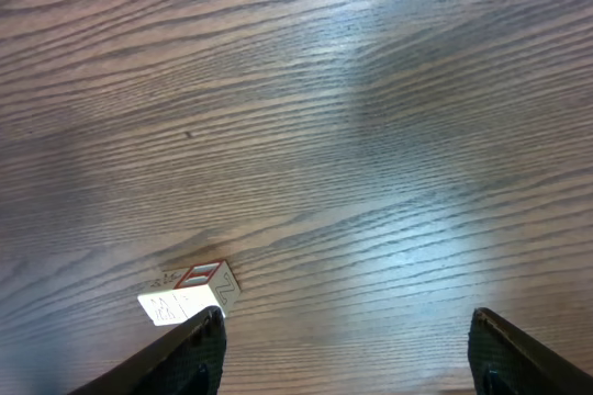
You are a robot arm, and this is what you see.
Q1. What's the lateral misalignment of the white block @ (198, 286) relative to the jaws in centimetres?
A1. The side offset from the fingertips to the white block @ (198, 286) works out to 10.0 centimeters left.

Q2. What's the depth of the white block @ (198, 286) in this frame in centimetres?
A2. The camera sees the white block @ (198, 286) at a depth of 24.1 centimeters.

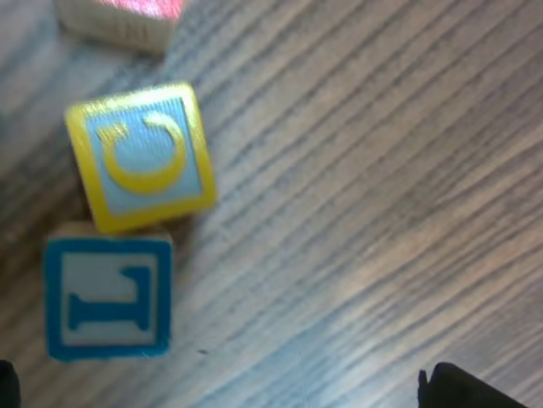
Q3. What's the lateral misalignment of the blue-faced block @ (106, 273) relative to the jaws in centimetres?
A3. The side offset from the fingertips to the blue-faced block @ (106, 273) works out to 2.5 centimeters left.

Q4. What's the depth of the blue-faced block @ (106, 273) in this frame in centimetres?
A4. The camera sees the blue-faced block @ (106, 273) at a depth of 10.0 centimeters.

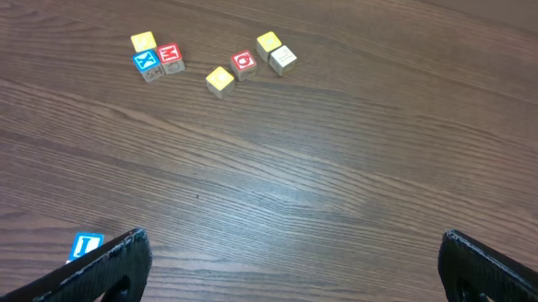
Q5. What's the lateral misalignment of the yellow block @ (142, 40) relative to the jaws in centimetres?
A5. The side offset from the fingertips to the yellow block @ (142, 40) works out to 22.4 centimeters left.

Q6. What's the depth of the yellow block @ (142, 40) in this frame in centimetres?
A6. The camera sees the yellow block @ (142, 40) at a depth of 43.8 centimeters.

